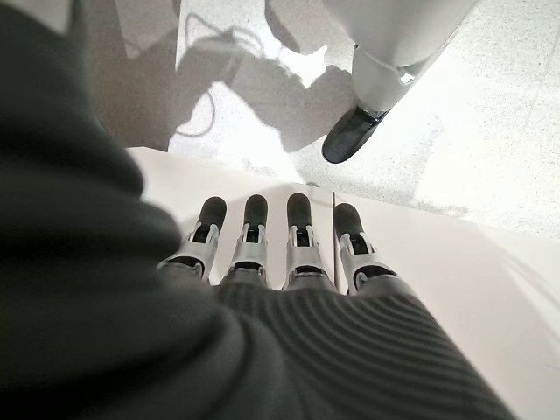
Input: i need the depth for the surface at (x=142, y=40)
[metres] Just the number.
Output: 0.595
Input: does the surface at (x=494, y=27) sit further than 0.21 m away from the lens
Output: Yes.
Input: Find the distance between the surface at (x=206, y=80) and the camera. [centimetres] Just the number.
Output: 59.4
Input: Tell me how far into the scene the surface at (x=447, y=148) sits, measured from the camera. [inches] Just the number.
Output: 22.7
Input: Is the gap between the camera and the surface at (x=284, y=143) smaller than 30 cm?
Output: No.
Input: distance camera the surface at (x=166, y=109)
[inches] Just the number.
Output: 24.6
